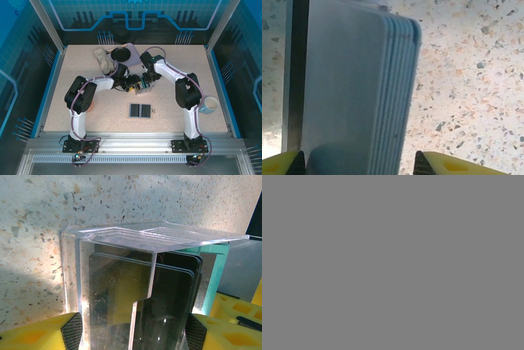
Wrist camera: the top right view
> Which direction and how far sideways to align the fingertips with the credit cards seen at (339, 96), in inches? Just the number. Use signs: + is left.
+0.2
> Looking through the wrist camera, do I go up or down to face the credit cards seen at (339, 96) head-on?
up
